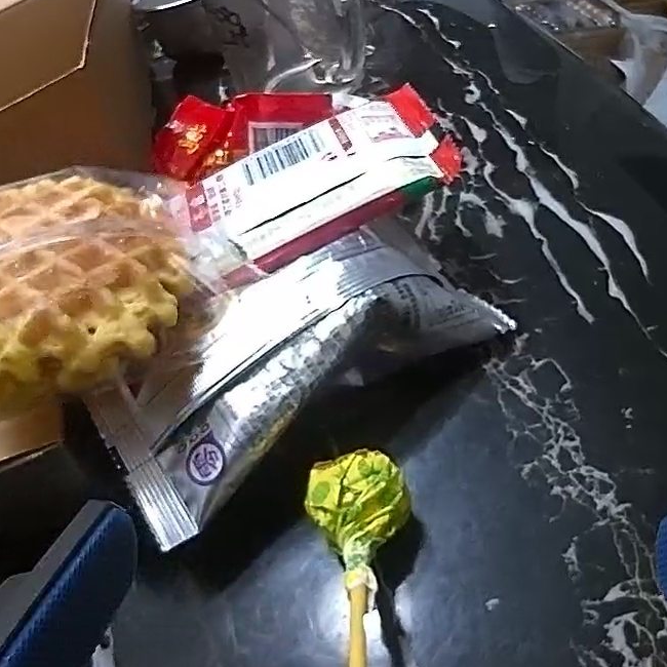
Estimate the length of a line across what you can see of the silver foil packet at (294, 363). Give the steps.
True size ≈ 10.7 cm
Edges: (125, 473), (438, 270)
Size in pixels = √((438 − 125)² + (473 − 270)²) = 373 px
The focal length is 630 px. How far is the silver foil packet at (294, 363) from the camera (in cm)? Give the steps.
Depth = focal length × true size ÷ size in pixels = 630 × 10.7 ÷ 373 = 18.1 cm
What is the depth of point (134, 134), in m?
0.280
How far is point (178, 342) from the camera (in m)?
0.168
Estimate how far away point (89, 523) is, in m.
0.095
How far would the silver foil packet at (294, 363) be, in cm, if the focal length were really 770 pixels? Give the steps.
Depth = focal length × true size ÷ size in pixels = 770 × 10.7 ÷ 373 = 22.1 cm
